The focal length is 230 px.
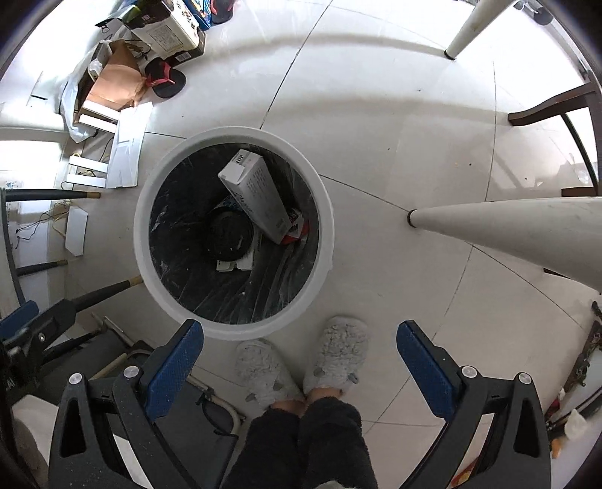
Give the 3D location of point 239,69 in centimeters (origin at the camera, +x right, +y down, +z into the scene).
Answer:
(-16.2, -48.9, 45.2)

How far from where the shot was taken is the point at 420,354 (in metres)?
0.08

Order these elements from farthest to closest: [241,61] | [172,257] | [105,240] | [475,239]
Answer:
1. [105,240]
2. [241,61]
3. [172,257]
4. [475,239]

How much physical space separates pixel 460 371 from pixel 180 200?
358 mm

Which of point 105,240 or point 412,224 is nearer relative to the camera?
point 412,224

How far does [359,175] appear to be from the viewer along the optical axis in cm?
47.7

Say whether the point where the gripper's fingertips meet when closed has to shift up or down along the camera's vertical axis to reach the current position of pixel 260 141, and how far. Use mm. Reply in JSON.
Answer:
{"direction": "up", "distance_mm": 158}

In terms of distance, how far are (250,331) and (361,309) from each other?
1.088 feet

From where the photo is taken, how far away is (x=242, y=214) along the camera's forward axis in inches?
15.35

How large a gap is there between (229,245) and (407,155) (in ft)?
1.42

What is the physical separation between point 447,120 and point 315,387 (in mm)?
734

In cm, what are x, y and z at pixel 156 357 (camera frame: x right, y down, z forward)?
(-5.5, 4.0, 7.0)

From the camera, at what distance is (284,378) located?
488mm

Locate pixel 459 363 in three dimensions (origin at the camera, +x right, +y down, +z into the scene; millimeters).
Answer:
(490, 337, 527)

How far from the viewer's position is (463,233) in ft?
0.92

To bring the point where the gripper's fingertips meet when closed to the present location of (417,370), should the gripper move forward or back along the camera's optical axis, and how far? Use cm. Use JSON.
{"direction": "back", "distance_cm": 4.8}

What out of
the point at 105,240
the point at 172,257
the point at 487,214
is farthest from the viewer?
the point at 105,240

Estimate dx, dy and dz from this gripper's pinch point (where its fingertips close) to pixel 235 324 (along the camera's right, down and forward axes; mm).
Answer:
(-82, 52, 146)

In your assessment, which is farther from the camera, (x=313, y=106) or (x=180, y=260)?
(x=313, y=106)

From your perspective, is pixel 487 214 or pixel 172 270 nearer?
pixel 487 214

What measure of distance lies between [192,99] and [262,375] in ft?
2.38

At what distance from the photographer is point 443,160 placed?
0.45 meters

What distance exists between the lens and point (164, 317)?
56.2cm

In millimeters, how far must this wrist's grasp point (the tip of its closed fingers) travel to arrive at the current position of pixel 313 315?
415

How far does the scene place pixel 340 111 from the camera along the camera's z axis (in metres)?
0.46

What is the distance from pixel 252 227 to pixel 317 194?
0.19 m

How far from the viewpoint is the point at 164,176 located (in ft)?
0.81
